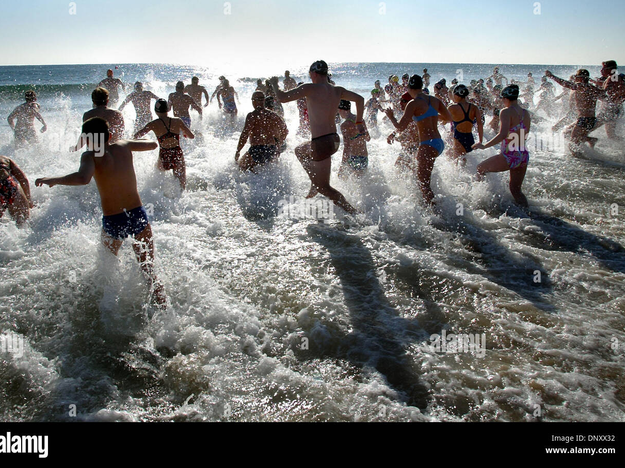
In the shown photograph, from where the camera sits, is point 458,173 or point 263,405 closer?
point 263,405

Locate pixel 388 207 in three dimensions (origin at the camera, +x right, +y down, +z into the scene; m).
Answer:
(1.08, -0.37, 5.40)

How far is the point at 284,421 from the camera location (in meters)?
2.34

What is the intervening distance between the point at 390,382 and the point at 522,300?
5.55 feet

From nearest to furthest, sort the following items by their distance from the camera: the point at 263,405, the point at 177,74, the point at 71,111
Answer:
the point at 263,405, the point at 71,111, the point at 177,74

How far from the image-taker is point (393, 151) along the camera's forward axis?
32.0 ft

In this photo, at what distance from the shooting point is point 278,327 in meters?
3.22

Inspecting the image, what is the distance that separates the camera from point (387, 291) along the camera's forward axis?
3.75m

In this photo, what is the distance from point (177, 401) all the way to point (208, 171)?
5977 millimetres

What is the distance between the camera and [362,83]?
40.9 m

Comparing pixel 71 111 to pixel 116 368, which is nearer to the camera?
pixel 116 368

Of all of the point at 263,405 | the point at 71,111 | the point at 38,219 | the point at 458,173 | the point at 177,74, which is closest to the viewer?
the point at 263,405

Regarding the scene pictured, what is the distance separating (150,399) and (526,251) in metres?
4.14

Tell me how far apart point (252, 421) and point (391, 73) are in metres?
58.8

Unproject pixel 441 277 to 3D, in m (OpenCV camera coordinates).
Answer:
(1.32, 0.45, 3.90)

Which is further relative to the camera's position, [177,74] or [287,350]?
[177,74]

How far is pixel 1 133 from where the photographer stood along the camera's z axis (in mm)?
11969

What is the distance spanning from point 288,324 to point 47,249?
10.6 ft

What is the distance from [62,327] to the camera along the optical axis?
325 cm

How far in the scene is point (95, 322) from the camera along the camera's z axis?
3.32m

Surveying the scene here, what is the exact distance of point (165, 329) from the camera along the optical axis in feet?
10.4

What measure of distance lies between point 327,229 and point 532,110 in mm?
14967

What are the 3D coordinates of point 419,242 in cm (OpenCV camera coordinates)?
(133, 11, 473)
